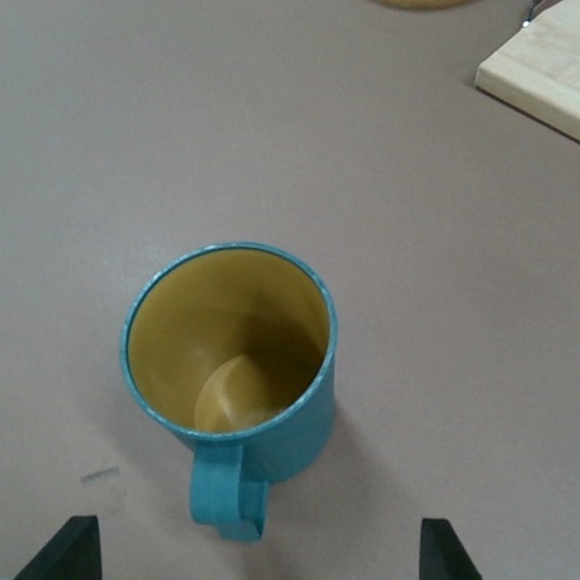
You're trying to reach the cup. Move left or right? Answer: Left.
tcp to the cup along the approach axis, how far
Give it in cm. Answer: 11.9 centimeters.
